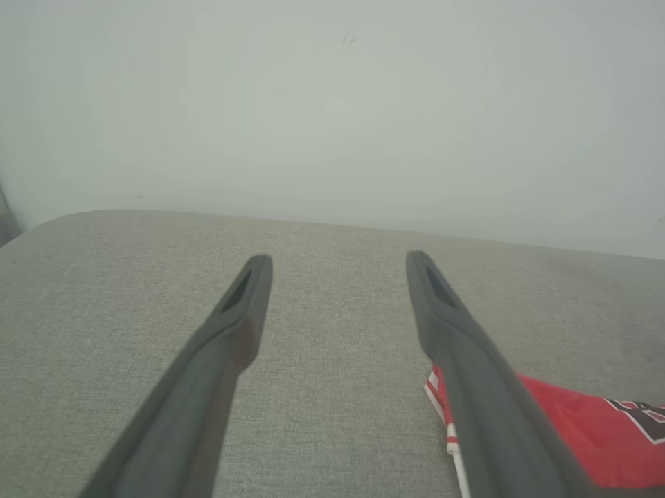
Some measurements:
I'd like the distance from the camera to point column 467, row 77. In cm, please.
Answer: Close to 56.5cm.
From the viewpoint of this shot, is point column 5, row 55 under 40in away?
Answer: yes
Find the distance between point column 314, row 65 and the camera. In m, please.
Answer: I'd estimate 0.566m.
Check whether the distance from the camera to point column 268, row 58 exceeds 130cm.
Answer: no
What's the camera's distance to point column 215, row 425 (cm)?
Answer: Roughly 6.6cm from the viewpoint.
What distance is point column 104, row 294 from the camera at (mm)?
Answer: 344mm or so.
